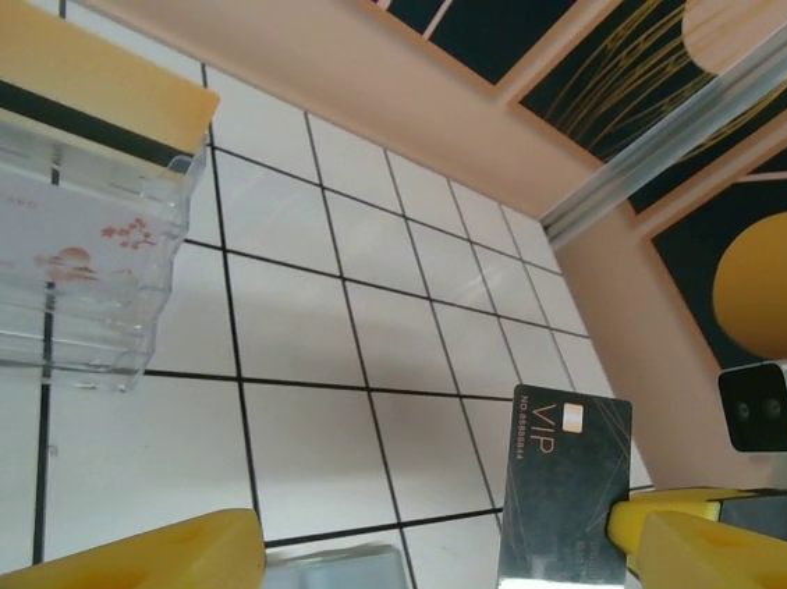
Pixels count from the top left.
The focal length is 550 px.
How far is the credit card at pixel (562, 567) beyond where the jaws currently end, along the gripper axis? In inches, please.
3.2in

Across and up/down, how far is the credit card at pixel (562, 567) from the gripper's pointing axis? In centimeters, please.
4.4cm right, 10.0cm down

